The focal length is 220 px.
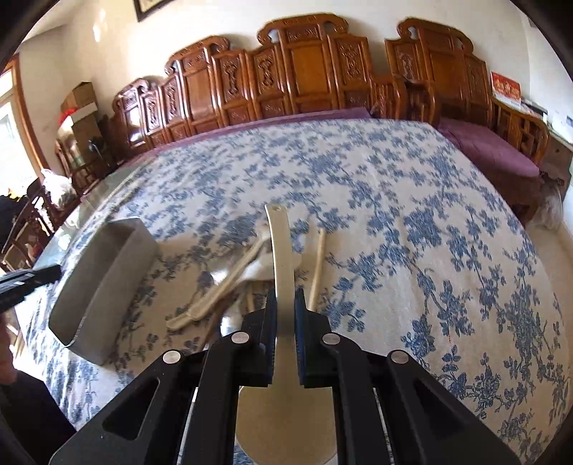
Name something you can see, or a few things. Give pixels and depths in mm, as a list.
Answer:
- cream spoon [283, 257]: 115 mm
- floral tablecloth [393, 222]: 240 mm

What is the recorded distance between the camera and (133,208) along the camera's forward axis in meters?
0.418

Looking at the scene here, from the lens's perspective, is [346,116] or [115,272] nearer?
[115,272]

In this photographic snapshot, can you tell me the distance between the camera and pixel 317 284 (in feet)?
0.664

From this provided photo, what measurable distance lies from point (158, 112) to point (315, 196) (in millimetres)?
1622

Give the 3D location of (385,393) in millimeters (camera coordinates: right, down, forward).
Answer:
(34, 52, 57)

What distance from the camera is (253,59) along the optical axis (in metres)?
0.952

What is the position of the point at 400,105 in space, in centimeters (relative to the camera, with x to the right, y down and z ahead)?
(36.6, -43.2, 53.0)

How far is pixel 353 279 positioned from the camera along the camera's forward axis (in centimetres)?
19.9

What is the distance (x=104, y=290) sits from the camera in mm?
183

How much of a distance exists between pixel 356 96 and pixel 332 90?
13.8 cm

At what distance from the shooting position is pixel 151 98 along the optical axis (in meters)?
1.170

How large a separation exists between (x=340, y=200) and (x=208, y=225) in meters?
0.188

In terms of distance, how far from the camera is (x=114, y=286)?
199mm

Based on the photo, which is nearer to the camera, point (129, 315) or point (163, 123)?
point (129, 315)

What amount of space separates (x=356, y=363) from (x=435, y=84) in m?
0.839

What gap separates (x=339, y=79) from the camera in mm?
934
